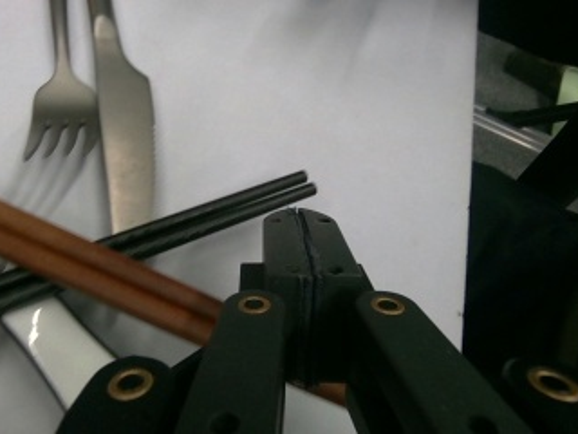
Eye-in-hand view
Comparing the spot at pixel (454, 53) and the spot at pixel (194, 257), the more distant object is the spot at pixel (454, 53).
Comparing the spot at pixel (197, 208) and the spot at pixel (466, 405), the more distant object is the spot at pixel (197, 208).
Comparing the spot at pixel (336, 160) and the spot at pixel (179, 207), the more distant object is the spot at pixel (336, 160).
